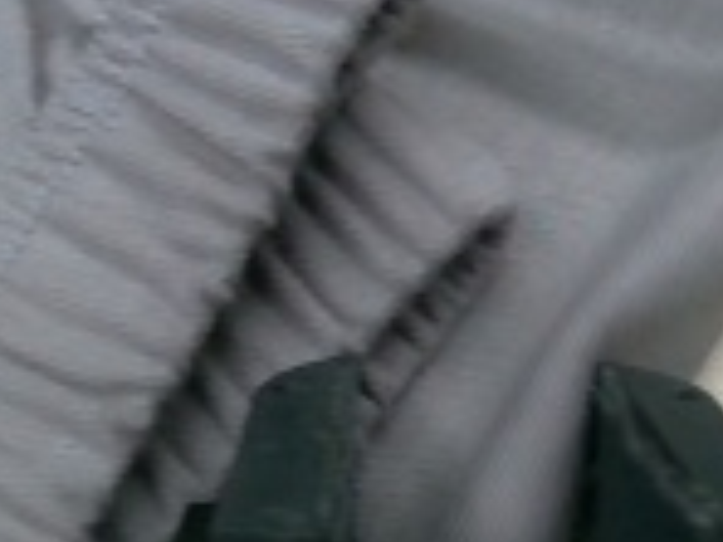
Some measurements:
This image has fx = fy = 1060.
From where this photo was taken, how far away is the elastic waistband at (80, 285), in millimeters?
Measured from the camera, the elastic waistband at (80, 285) is 100 millimeters away.
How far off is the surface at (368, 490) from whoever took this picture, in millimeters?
Along the camera's viewing axis, the surface at (368, 490) is 93 millimeters out.
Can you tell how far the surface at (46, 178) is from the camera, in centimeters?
From where the picture was taken, the surface at (46, 178) is about 10.5 centimeters away.
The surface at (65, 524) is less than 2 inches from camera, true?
no
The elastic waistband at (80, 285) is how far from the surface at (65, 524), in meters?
The distance separating the surface at (65, 524) and the elastic waistband at (80, 285) is roughly 0.022 meters.
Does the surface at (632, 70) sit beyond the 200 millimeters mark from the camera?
no
